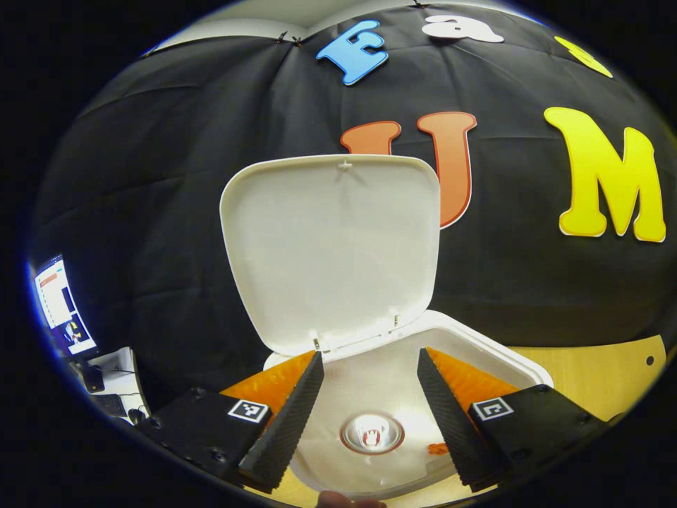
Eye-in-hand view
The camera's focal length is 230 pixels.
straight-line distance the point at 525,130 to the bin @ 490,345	42.0 centimetres
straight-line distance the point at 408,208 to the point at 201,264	60.9 centimetres
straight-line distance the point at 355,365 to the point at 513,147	46.7 centimetres
